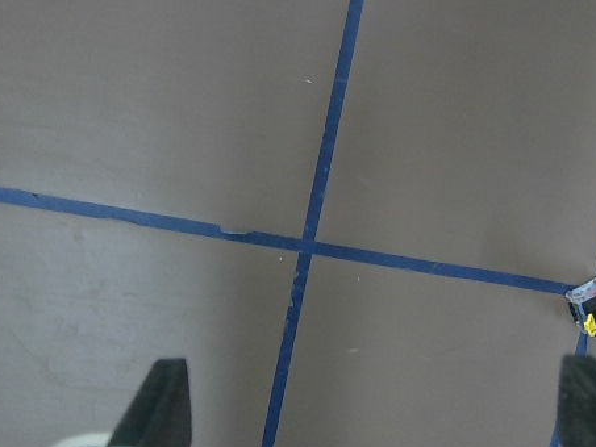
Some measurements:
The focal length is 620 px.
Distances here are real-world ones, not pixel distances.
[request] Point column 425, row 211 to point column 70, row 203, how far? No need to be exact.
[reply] 25 cm
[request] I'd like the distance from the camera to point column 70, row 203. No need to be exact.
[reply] 43 cm
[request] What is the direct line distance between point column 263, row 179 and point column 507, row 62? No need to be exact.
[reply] 20 cm
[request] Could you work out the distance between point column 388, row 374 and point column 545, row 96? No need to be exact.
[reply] 24 cm
